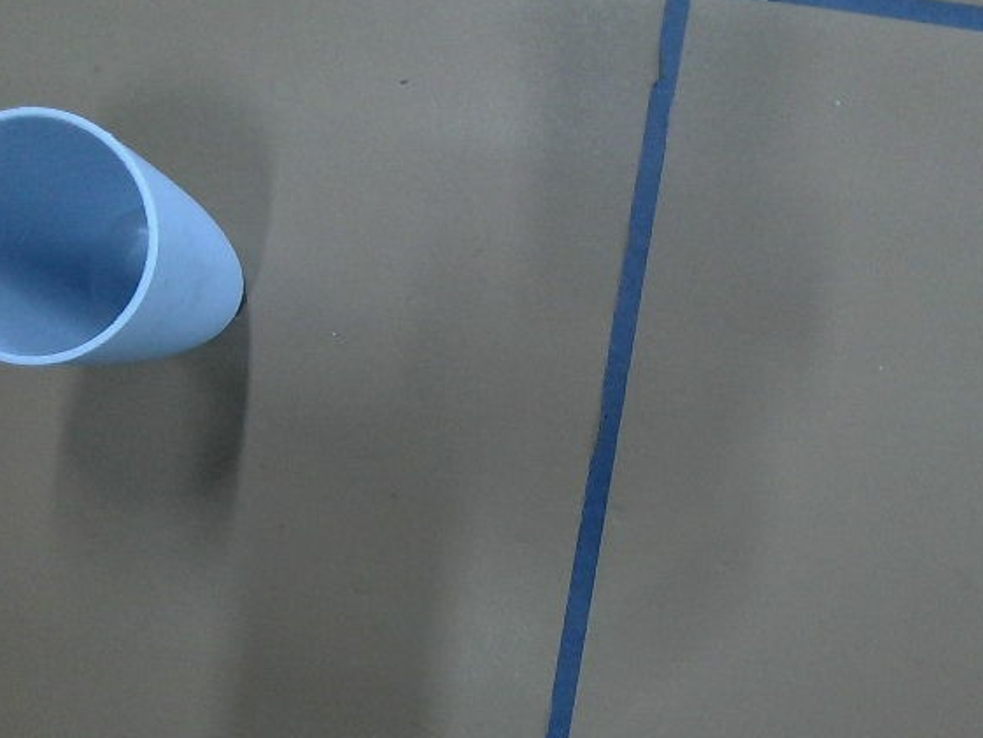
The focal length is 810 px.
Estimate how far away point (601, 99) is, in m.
0.342
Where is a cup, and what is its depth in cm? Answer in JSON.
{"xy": [88, 262], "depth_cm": 33.2}
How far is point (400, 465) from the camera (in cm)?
34.8
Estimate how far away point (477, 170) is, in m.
0.344
